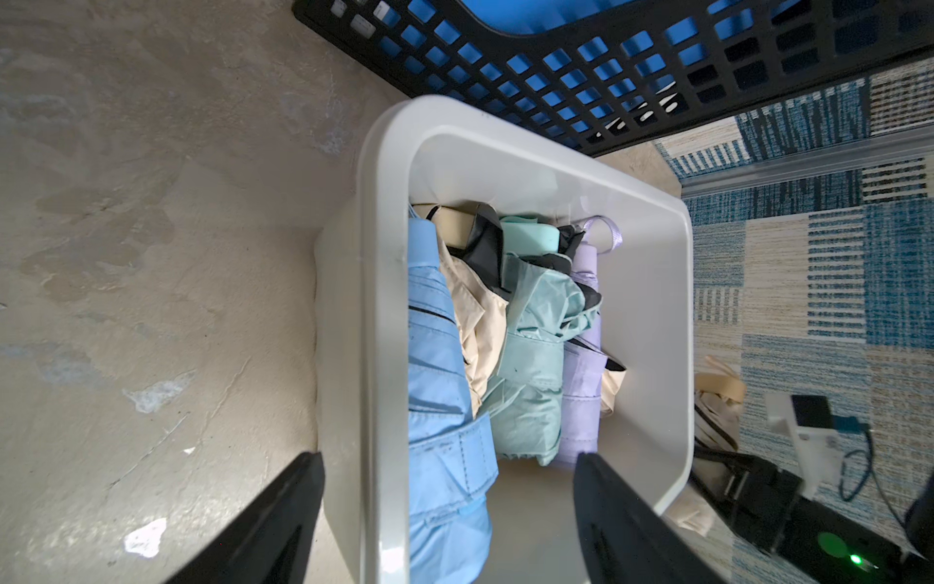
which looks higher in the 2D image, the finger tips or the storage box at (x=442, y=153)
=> The storage box at (x=442, y=153)
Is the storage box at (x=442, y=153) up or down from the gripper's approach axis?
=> Up
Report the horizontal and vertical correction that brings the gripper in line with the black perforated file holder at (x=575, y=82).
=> Right 8.9 cm, then up 10.3 cm
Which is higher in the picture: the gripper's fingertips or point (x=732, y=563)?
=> The gripper's fingertips
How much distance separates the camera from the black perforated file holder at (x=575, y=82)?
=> 23.4 cm
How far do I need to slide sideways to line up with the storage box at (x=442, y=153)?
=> Left 0.4 cm
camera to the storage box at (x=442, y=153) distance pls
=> 12.9 cm
